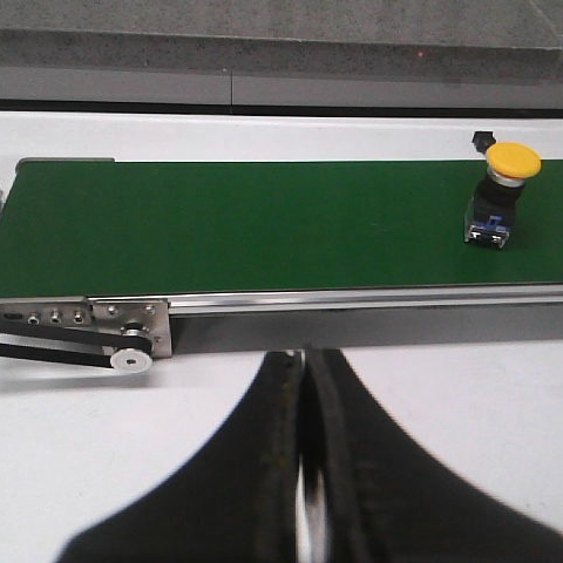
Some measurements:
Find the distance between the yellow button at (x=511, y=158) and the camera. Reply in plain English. About 41.9 cm from the camera.
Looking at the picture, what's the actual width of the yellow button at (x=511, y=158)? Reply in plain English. 3.9 cm
